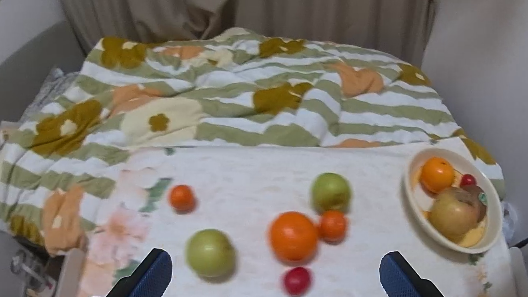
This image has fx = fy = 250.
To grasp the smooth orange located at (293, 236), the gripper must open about 2.1 inches.
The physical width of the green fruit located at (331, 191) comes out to 2.0 inches.
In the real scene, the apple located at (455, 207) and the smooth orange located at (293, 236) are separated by 8.2 inches, point to point.
